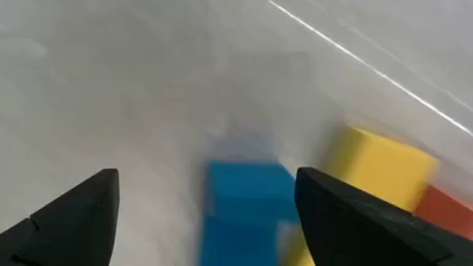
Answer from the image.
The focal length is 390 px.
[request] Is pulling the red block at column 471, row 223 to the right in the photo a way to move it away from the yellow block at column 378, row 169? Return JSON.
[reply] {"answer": "yes"}
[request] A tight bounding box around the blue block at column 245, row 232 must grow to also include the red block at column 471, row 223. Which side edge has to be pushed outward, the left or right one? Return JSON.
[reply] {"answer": "right"}
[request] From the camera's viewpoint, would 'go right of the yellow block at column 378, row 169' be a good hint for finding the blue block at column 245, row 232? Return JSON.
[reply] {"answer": "no"}
